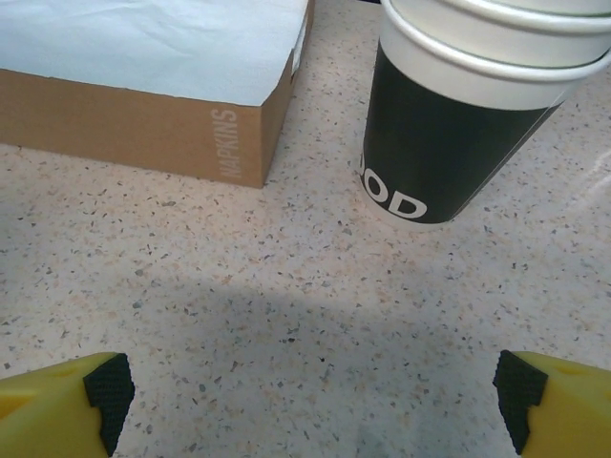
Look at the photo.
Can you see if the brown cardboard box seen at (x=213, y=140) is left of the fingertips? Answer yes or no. Yes.
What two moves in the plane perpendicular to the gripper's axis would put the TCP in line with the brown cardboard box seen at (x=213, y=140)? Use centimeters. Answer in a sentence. It's 5.1 centimeters left and 2.9 centimeters up in the gripper's frame.
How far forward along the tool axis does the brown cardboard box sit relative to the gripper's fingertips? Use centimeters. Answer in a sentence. Depth-wise, along the approach, the brown cardboard box lies in front of the fingers by 12.8 centimeters.
